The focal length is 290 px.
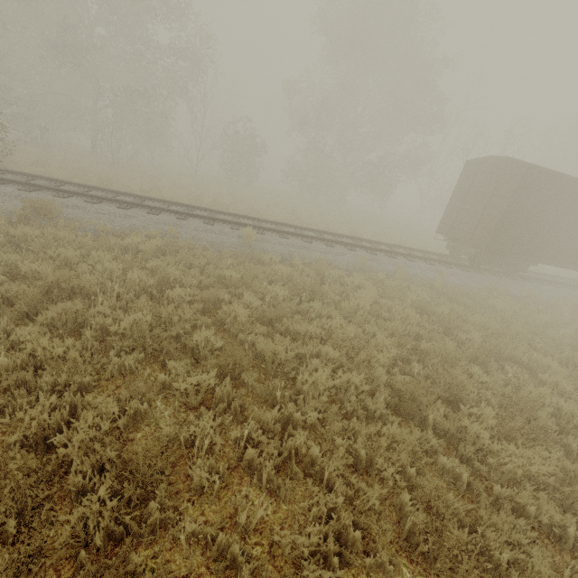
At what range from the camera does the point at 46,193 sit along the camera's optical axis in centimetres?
991

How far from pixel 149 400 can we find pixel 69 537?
150 centimetres

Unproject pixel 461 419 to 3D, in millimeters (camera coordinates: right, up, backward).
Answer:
(2952, -2228, -4934)

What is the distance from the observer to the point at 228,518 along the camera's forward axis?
120 inches

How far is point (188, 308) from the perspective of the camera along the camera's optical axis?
5.86 metres

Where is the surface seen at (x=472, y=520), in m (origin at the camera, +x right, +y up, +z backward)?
(2.30, -2.90, -3.62)

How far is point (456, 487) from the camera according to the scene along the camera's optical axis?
3.99m

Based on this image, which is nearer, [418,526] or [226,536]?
[226,536]

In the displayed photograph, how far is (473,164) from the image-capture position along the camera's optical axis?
13.8 meters

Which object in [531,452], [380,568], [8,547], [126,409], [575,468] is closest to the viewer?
[8,547]

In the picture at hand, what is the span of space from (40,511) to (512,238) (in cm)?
1618

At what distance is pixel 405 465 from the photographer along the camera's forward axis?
12.4ft

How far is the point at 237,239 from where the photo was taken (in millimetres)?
10547

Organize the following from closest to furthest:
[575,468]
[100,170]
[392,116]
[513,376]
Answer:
1. [575,468]
2. [513,376]
3. [100,170]
4. [392,116]

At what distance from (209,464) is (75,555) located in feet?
4.15

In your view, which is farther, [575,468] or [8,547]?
[575,468]

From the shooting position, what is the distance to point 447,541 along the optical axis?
290cm

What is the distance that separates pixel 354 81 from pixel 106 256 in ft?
86.3

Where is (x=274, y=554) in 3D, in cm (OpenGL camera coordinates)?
(-15, -263, -287)

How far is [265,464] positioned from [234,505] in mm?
501

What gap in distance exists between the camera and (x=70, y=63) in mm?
17453
